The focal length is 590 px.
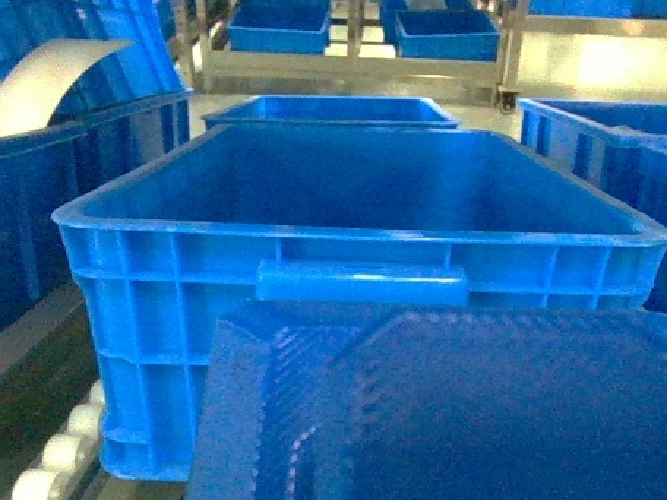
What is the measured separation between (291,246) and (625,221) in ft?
0.604

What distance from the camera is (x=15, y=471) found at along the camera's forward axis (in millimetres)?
375

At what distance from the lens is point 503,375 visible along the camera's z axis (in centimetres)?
7.4

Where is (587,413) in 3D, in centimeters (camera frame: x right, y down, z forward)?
(3.1, 2.0, 6.9)

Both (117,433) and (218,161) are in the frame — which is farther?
(218,161)

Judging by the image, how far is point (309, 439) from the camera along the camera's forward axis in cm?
7.0

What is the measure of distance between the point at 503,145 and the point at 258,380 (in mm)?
558

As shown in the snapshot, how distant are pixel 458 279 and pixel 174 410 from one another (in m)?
0.178

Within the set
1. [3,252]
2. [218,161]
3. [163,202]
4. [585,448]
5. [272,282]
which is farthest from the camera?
[218,161]

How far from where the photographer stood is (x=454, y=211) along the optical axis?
68.8 centimetres

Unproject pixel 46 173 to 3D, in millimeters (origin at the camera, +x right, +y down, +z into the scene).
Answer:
(-284, -75, 605)

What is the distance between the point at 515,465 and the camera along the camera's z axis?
6.4cm

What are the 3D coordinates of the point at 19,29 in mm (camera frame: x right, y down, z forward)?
(-353, -248, 704)

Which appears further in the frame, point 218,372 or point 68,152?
point 68,152

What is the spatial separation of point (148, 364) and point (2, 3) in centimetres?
56.4

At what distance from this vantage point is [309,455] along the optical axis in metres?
0.068

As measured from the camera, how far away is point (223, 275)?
0.972 feet

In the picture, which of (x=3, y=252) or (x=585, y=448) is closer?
(x=585, y=448)

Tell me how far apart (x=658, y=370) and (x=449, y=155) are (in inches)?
24.68

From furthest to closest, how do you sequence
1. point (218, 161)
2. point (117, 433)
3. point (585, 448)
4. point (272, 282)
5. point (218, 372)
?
point (218, 161), point (117, 433), point (272, 282), point (218, 372), point (585, 448)

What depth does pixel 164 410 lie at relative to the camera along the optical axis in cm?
33.4

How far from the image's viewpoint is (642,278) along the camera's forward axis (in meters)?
0.290
